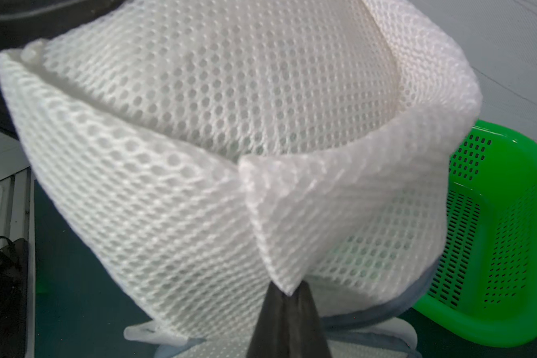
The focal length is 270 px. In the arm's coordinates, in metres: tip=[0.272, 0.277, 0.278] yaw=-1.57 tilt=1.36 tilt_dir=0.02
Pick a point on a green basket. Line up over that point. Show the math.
Green basket: pixel (491, 298)
Going straight down, the gripper lands at: (286, 297)
Error right in the image ≈ 0.199 m
Error up in the image ≈ 0.090 m
Image right, in the arm's axes = (cos(yaw), sin(yaw)) = (cos(-1.57), sin(-1.57)) = (0.001, -1.000)
Image up, in the arm's axes = (-sin(yaw), cos(yaw)) = (1.000, 0.001)
Move = error right × image right + error up × image up = 0.199 × (0.001, -1.000) + 0.090 × (1.000, 0.001) = (0.090, -0.199) m
Goal = tip + move = (0.272, 0.277) + (0.090, -0.199) = (0.362, 0.078) m
Distance to move = √(0.090² + (-0.199)²) = 0.218 m
Lined up already (within 0.02 m)? 0.218 ≥ 0.02, so no
